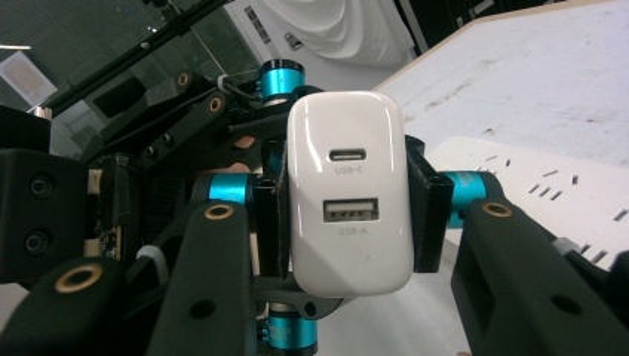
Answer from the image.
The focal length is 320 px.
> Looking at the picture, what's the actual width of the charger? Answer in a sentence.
The span of the charger from edge to edge is 1.2 inches.
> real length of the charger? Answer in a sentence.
The object referred to as the charger is roughly 2.1 inches long.
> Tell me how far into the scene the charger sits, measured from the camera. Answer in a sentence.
From the viewpoint of this photo, the charger is 3.3 inches away.
